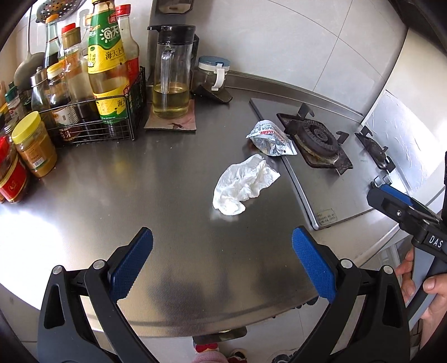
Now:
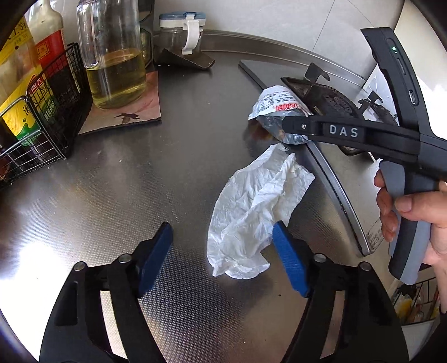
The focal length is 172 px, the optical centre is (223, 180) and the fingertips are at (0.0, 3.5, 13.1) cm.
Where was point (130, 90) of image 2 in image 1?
[179, 110]
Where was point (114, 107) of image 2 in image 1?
[167, 118]
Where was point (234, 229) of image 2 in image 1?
[228, 188]
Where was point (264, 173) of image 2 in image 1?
[247, 169]
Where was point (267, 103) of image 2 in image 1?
[257, 129]
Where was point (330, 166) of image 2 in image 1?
[294, 171]
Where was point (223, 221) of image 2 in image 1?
[222, 187]
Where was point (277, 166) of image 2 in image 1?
[255, 166]
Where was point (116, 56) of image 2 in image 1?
[173, 86]
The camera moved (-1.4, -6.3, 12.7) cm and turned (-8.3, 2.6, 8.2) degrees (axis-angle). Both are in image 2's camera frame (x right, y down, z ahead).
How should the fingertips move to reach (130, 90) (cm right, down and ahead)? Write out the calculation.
In image 1: (179, 110)
Lens distortion: too large to triangulate
Estimated depth ≈ 17.0 cm
Right of the camera ≈ -11.5 cm
Down from the camera ≈ -11.1 cm
From the fingertips = (right, down, depth) − fingertips = (-11.5, -11.1, 17.0) − (0.0, 3.5, 13.1) = (-11.5, -14.6, 3.9) cm
Between the fingers? no
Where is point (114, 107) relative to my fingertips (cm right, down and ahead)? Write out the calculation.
In image 1: (167, 118)
Lens distortion: too large to triangulate
Estimated depth ≈ 17.1 cm
Right of the camera ≈ -13.8 cm
Down from the camera ≈ -9.1 cm
From the fingertips = (right, down, depth) − fingertips = (-13.8, -9.1, 17.1) − (0.0, 3.5, 13.1) = (-13.8, -12.6, 4.0) cm
Between the fingers? no
